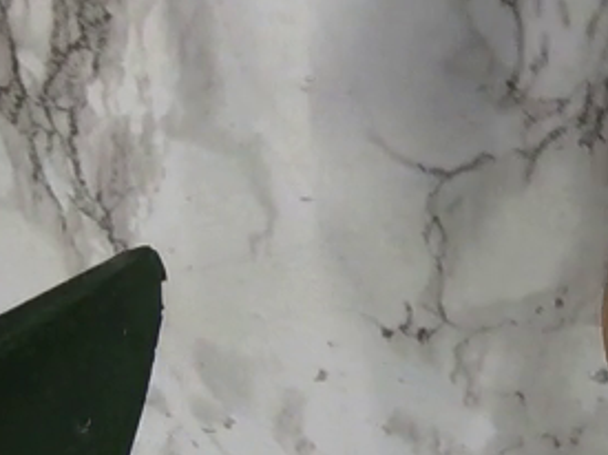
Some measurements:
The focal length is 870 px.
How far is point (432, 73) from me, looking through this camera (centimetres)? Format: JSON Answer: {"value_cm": 15.8}
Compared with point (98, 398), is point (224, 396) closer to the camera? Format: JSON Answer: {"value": false}
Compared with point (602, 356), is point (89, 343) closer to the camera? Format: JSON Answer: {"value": true}
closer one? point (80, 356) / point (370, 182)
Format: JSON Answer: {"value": "point (80, 356)"}
